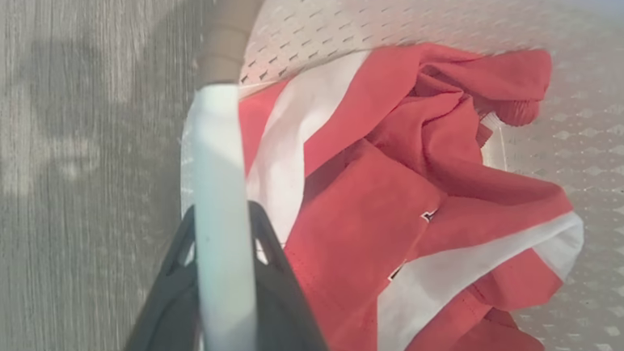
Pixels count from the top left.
Q: Is distance camera to point (132,35) smaller than 40 cm?
A: Yep.
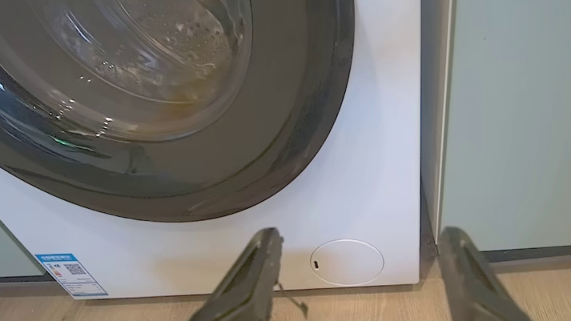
Q: Is distance camera to point (553,78) smaller than 90 cm?
A: Yep.
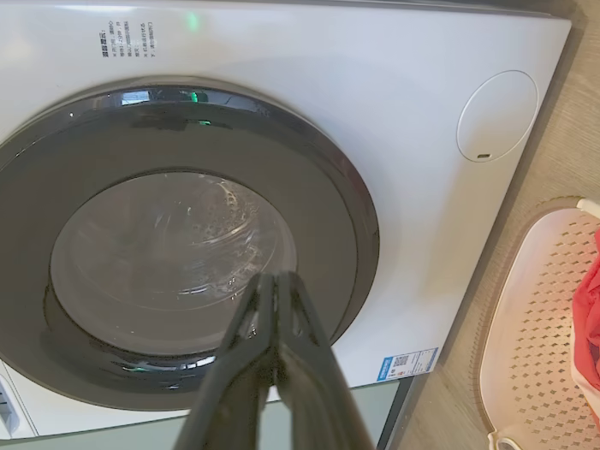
Q: Is distance camera to point (407,230) smaller than 110 cm?
A: Yep.
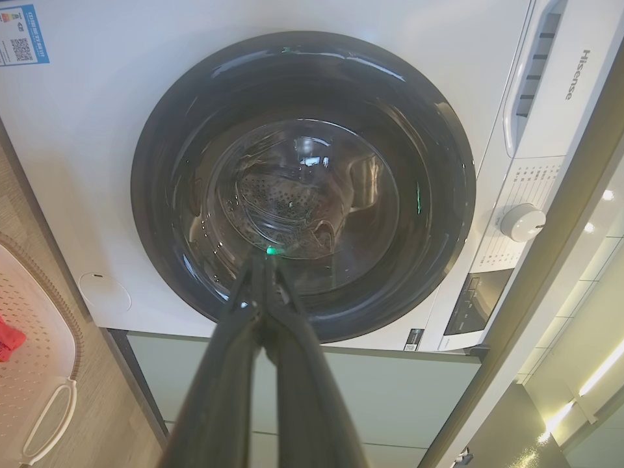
Q: Is distance camera to point (563,54) smaller than 90 cm?
A: Yep.
